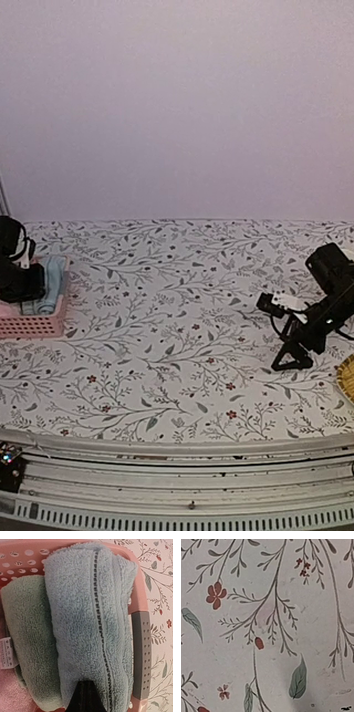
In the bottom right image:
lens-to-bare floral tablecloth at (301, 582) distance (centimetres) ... 14.9
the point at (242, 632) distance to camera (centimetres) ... 16.2
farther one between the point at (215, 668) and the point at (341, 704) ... point at (215, 668)
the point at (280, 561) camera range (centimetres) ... 15.5
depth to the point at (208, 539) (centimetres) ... 17.7
